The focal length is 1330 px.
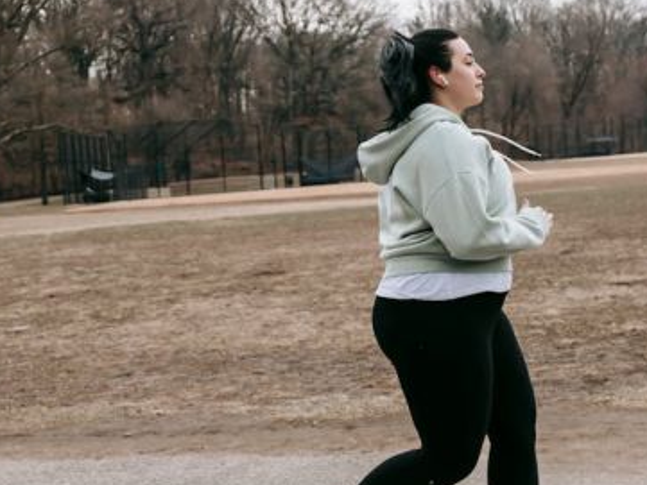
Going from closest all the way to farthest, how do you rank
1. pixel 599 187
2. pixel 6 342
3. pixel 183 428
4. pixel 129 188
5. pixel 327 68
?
1. pixel 183 428
2. pixel 6 342
3. pixel 599 187
4. pixel 129 188
5. pixel 327 68

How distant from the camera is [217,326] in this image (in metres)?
11.9

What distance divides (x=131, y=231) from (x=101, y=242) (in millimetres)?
2418

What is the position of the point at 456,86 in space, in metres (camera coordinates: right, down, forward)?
(0.39, -0.46, 3.97)

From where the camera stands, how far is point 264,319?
12169mm

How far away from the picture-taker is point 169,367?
10194 mm

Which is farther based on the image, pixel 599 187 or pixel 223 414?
pixel 599 187

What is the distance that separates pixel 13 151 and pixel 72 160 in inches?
577

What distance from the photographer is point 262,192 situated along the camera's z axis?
4532 cm

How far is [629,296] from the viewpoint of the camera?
12.1 meters

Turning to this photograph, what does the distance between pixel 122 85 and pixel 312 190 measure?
32732 millimetres

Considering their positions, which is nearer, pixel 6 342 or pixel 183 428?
pixel 183 428

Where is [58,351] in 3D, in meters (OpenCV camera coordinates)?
(-2.27, 0.94, 11.27)

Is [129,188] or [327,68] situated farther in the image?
[327,68]

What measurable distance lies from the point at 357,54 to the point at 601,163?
23854mm

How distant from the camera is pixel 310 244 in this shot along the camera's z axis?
18.8 meters

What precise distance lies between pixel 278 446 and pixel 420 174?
3515mm

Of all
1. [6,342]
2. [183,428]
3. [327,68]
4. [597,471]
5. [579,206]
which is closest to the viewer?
[597,471]

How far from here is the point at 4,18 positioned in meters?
48.0

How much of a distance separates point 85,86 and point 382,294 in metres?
60.0

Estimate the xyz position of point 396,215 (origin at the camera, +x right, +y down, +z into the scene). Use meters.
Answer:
(0.22, -0.08, 3.93)

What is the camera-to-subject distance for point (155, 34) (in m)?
74.9

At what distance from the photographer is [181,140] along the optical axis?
64.2m
